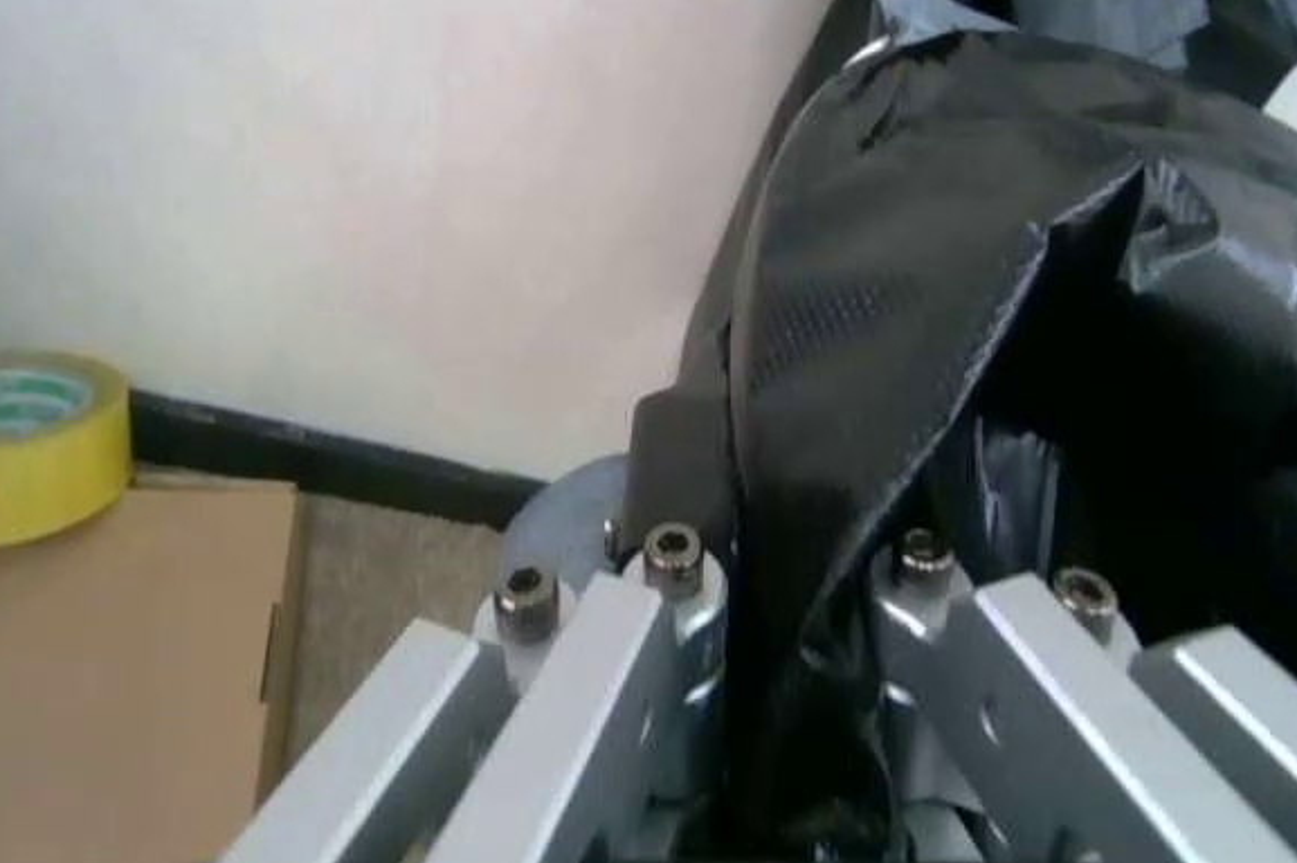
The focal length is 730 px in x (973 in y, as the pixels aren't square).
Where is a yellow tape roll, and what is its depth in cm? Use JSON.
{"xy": [39, 439], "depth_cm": 40.6}
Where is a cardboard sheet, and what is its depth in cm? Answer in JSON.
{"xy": [111, 668], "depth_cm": 40.4}
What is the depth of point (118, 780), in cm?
37.9
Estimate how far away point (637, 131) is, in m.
0.409
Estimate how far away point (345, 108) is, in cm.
39.5
